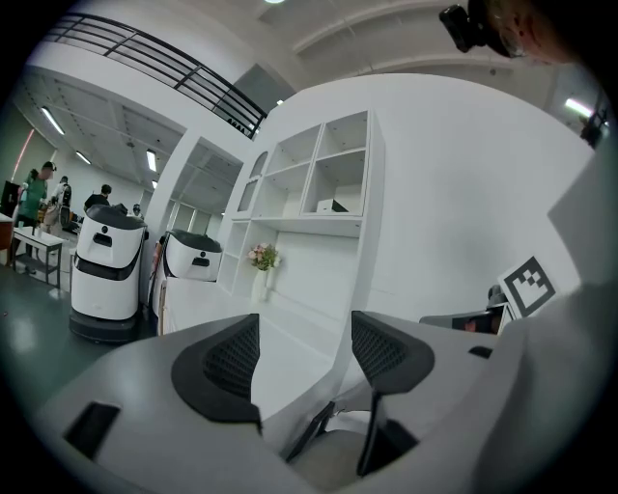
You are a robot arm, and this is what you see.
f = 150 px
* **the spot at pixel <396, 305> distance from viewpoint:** 54.0 centimeters
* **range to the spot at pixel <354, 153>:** 55.2 centimeters
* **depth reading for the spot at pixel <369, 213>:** 48.0 centimeters
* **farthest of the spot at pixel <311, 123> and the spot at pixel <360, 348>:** the spot at pixel <311, 123>
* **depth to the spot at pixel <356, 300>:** 46.7 centimeters
